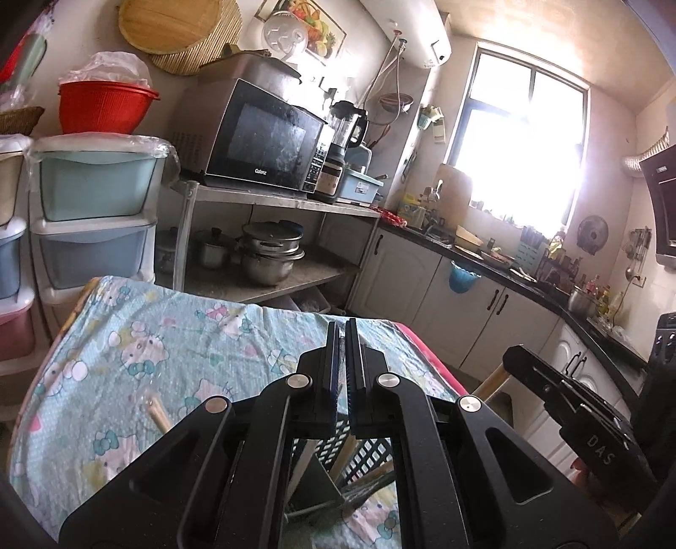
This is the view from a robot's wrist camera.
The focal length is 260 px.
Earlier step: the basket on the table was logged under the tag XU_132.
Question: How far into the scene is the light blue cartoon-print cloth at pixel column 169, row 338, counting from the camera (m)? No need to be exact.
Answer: Approximately 0.4 meters.

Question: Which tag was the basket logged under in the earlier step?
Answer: XU_132

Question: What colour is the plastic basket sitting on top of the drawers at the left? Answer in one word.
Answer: Red

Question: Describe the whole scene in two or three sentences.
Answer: A kitchen is seen at a tilt, with a cloth-covered table in front and black gripper jaws reaching over a basket that holds some sticks. Behind the table are plastic drawers and a metal rack with a microwave, a blender and some pots. To the right, a dark counter with white cabinets runs below a bright window.

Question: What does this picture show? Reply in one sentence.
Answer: It shows a home kitchen seen from behind a black gripper, which is held over a basket on a table covered with a patterned cloth.

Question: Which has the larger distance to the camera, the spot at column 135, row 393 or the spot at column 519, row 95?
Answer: The spot at column 519, row 95.

